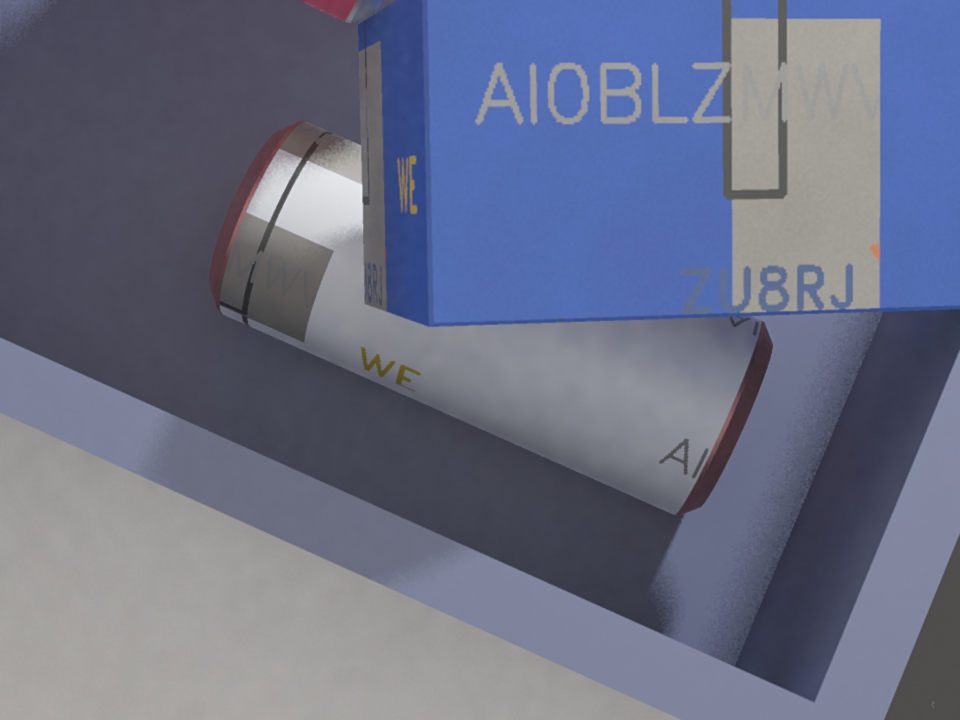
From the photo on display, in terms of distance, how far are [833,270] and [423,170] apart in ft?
0.273

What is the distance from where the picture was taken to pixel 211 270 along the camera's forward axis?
438 mm

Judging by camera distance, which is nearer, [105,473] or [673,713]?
[673,713]

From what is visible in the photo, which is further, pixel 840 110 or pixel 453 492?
pixel 453 492

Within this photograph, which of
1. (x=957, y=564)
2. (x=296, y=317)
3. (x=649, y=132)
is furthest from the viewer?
(x=957, y=564)

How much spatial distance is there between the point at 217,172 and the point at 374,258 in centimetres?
10.5

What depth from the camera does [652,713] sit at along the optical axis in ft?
1.532

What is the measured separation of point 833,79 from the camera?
1.132 feet

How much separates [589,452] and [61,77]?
0.180m

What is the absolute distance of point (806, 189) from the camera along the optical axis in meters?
0.346

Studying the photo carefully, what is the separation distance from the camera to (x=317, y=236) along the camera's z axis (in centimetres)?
42.5

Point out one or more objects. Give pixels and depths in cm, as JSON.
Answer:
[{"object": "can", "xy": [502, 381], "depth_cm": 42.6}]

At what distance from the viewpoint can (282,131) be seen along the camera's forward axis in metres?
0.439

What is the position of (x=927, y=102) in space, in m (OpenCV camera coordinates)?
(0.088, -0.050, 0.350)

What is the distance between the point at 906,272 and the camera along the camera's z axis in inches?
13.85

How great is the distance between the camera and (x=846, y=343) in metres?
0.475

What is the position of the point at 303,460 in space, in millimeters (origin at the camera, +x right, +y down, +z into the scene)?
(-47, 26, 470)

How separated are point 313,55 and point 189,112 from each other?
37mm
